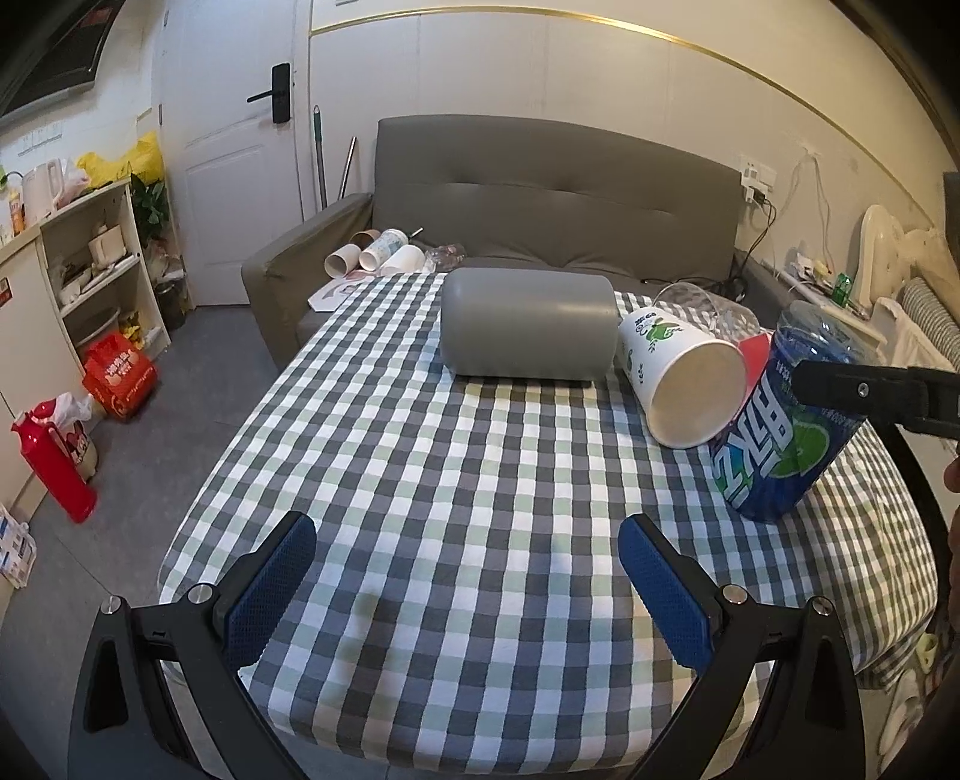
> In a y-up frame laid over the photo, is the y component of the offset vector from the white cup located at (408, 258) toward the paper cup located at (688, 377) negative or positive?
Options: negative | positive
negative
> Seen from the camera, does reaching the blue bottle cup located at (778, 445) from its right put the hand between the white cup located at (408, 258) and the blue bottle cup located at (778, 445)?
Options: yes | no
no
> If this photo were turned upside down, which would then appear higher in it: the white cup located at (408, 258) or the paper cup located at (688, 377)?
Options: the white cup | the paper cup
the paper cup
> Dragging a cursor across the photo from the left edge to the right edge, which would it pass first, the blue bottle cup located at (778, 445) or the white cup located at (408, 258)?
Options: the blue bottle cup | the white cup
the white cup
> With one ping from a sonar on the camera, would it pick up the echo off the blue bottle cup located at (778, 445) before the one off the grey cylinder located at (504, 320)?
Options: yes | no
yes
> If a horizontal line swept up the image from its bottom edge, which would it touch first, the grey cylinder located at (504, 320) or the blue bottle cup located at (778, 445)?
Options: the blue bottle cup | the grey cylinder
the blue bottle cup
